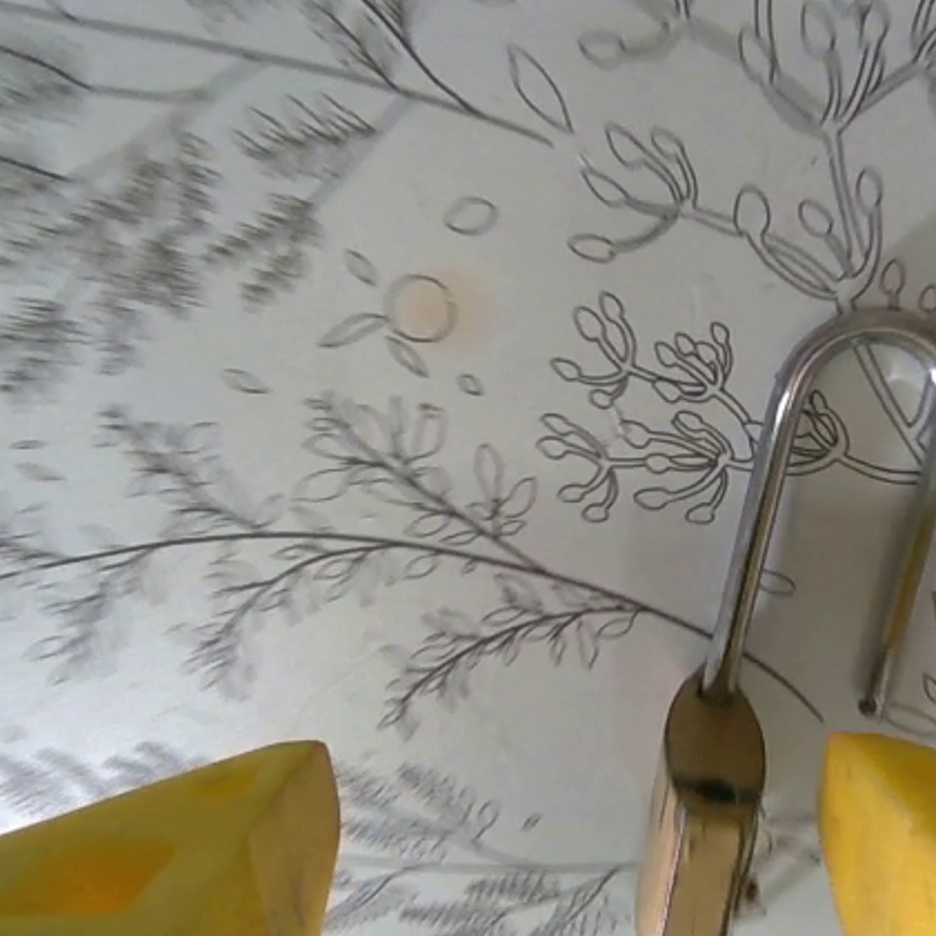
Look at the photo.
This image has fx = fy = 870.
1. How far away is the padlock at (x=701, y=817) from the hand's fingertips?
1.7 centimetres.
